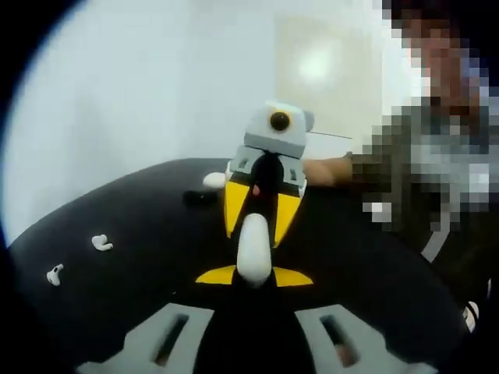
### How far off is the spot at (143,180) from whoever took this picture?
38.6 cm

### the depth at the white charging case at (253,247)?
10.2 cm

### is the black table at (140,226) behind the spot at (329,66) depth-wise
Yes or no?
no

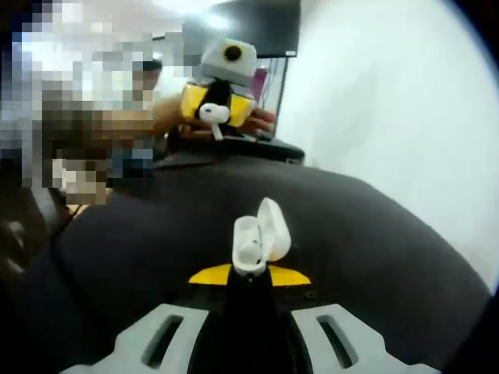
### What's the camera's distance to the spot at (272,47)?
42.7 cm

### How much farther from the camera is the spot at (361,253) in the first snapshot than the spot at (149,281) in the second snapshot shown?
4.4 cm

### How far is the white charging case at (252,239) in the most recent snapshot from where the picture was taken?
10.6 cm

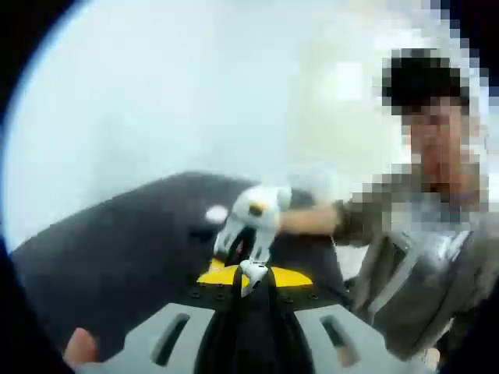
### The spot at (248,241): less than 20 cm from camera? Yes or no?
no

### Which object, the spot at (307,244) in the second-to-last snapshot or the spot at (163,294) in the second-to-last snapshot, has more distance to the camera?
the spot at (307,244) in the second-to-last snapshot

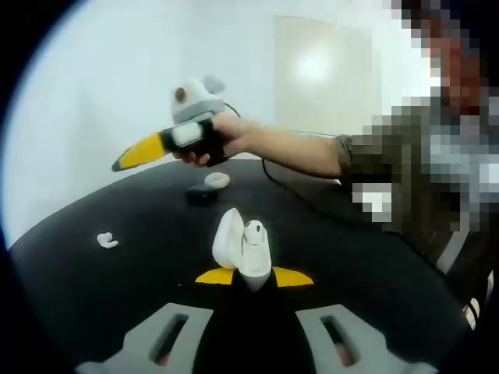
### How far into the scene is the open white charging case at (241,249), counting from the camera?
10.4 cm

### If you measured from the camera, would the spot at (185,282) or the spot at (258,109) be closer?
the spot at (185,282)

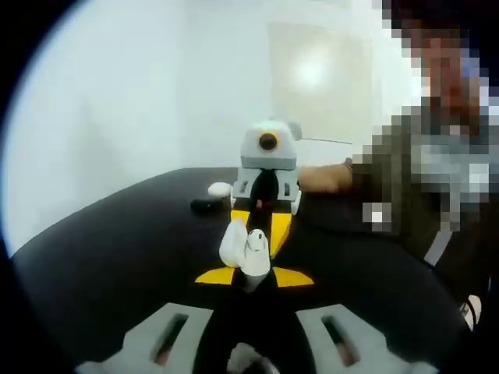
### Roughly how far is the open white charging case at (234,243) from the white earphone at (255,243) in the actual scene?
2.3 cm

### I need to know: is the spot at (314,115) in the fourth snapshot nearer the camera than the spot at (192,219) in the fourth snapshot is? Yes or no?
no

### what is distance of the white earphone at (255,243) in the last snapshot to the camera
12.2 cm

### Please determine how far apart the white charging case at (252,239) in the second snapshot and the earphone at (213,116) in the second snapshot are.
8.6 cm

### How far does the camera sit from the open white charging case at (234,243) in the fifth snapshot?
10.4 cm

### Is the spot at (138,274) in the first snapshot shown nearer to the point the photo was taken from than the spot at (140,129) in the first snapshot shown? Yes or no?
yes

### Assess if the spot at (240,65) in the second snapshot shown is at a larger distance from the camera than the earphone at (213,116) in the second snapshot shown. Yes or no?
yes

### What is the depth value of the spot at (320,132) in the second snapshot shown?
100.1 cm

